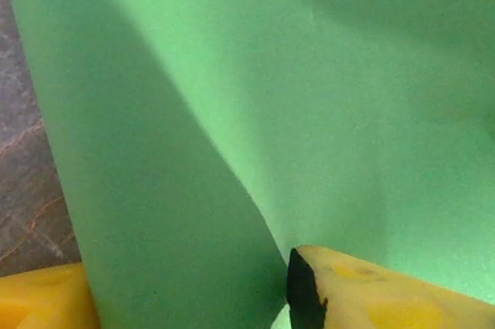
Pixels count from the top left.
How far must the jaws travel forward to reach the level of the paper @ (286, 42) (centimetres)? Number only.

1.4

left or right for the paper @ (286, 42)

right

